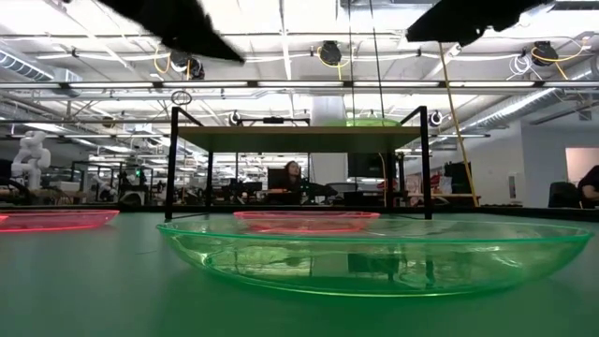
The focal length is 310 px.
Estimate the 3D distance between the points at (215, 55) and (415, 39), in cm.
22.2
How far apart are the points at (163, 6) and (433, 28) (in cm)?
25.2
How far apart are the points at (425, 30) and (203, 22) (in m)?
0.233
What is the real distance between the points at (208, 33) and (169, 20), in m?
0.043
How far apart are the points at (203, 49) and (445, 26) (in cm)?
25.4
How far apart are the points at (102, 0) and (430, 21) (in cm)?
35.0
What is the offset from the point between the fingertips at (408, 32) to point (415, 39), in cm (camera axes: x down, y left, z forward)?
0.4, -1.0, 1.0
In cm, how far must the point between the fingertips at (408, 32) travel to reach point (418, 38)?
1.7
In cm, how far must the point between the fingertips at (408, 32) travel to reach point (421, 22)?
2.0
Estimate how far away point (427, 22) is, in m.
0.291
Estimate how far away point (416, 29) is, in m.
0.296
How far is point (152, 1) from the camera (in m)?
0.275
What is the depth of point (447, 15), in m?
0.283
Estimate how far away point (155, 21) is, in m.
0.280
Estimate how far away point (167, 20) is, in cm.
31.7
